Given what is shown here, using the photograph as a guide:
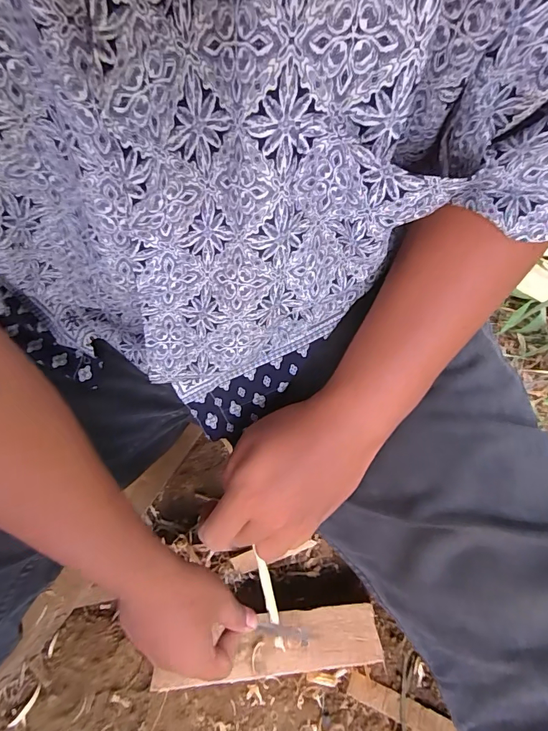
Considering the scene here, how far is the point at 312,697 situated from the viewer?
42.2cm

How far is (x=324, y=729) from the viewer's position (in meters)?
0.411

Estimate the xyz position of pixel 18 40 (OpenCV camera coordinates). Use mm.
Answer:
(-95, -122, 155)

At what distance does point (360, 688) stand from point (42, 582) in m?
0.332

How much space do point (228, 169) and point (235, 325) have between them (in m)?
0.092

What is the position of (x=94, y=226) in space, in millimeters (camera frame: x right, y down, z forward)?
(-92, -71, 212)

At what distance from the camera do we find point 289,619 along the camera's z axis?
0.429 m

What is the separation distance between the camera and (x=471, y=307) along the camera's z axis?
27.1 cm

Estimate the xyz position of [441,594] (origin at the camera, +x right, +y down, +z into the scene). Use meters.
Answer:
(0.122, 0.166, 0.301)

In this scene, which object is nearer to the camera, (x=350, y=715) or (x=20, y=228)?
(x=20, y=228)

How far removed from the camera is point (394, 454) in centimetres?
31.3

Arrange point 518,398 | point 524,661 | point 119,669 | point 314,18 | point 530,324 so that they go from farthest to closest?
point 530,324
point 119,669
point 518,398
point 524,661
point 314,18

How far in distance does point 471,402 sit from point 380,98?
0.223 metres

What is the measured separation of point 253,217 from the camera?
0.647 feet

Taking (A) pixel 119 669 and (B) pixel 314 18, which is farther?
(A) pixel 119 669

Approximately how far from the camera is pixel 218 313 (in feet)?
0.831

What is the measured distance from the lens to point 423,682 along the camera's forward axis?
16.82 inches

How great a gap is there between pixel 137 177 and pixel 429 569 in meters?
0.314

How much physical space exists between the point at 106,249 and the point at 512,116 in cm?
21.6

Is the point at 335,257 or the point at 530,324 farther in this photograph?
the point at 530,324

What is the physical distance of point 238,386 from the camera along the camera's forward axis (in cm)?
34.1

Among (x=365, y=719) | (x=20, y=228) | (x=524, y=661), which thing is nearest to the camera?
(x=20, y=228)

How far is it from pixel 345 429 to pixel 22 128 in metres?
0.246
